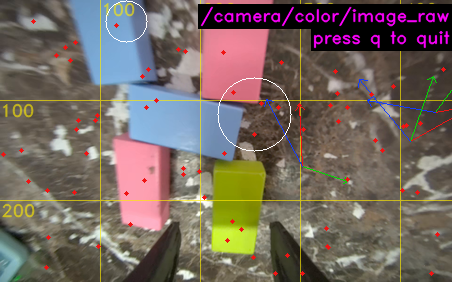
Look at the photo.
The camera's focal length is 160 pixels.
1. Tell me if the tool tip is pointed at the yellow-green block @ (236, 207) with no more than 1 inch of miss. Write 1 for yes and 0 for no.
1
